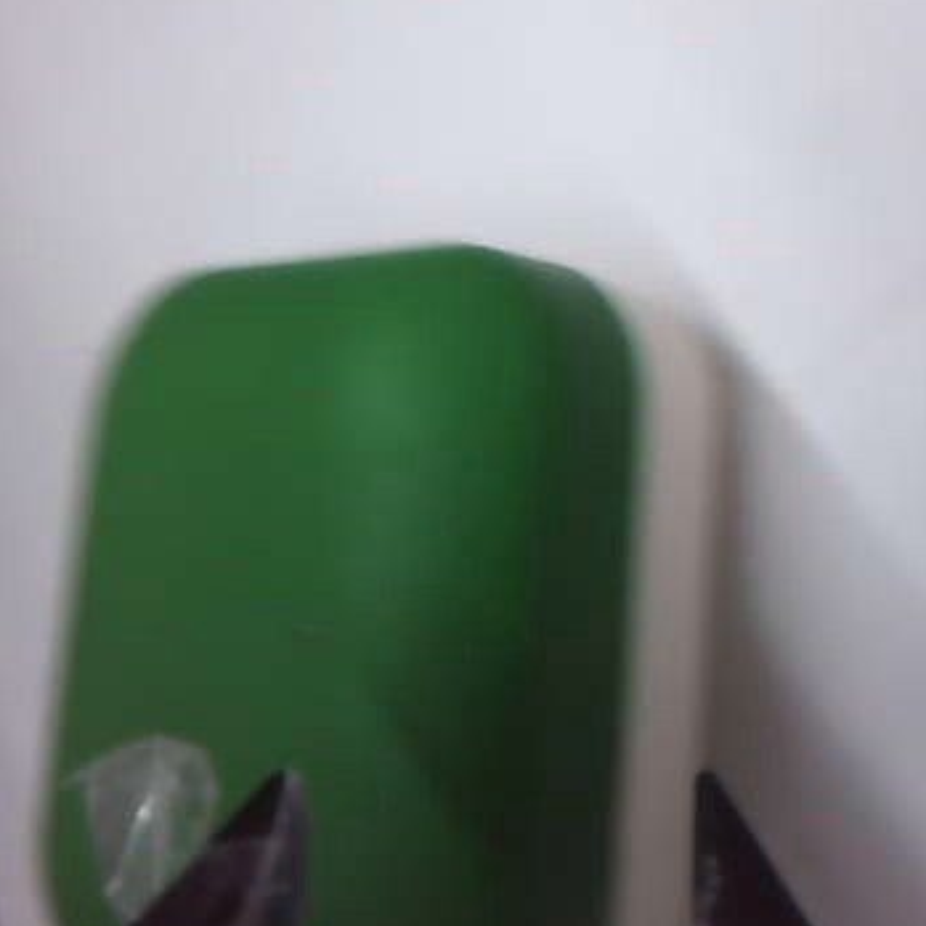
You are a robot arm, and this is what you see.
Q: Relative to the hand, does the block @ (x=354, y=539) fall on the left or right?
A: Left
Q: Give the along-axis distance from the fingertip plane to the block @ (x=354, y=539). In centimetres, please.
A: 4.7 centimetres
